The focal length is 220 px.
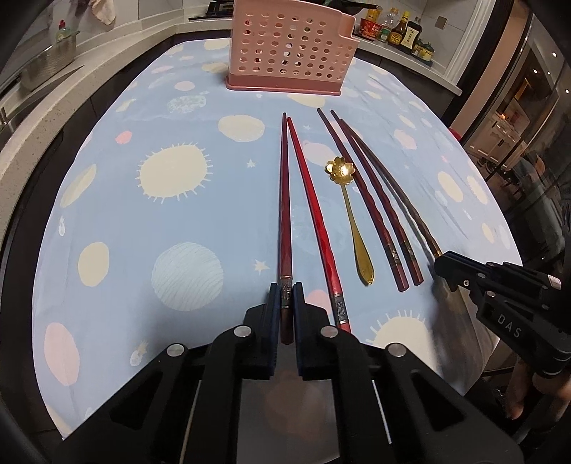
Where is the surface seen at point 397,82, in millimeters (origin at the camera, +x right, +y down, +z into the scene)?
(321, -429, 465)

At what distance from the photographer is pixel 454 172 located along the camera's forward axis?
0.268 metres

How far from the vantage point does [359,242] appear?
0.164 metres

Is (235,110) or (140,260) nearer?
(140,260)

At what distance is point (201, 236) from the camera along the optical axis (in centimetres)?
14.4

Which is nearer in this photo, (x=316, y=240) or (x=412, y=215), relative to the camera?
(x=316, y=240)

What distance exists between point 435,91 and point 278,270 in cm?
119.1

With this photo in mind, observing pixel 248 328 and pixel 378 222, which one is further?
pixel 378 222

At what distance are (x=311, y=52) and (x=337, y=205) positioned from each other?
0.229m

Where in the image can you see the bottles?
(396, 30)

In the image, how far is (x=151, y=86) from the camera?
237 mm

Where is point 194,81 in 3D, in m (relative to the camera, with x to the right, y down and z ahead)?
(-0.139, -0.228, 0.253)

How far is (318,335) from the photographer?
0.241ft

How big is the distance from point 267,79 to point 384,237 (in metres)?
0.258

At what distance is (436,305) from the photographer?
0.148 meters

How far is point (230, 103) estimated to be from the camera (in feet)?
0.760

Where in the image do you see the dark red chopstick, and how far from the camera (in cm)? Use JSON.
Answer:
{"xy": [284, 213], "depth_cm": 16.4}

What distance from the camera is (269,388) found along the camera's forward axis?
103mm

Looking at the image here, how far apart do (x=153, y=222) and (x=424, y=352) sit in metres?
0.227
